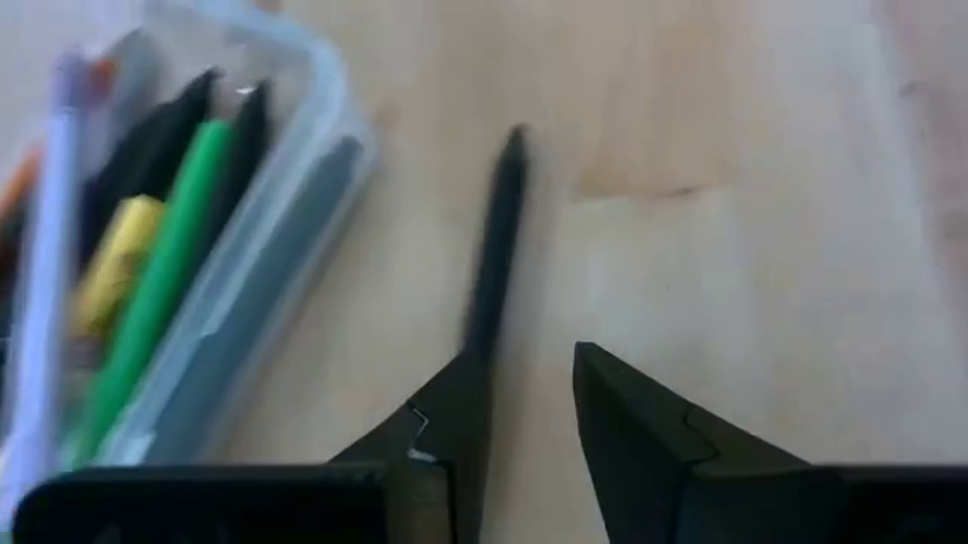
Measure how far the pale lilac pen at (46, 280) is from the gripper's fingertips.
A) 20.3 cm
B) 13.1 cm

B

Determine how far the end effector tips are from the green pen at (167, 272).
A) 18.1 cm
B) 30.8 cm
C) 10.6 cm
D) 52.4 cm

C

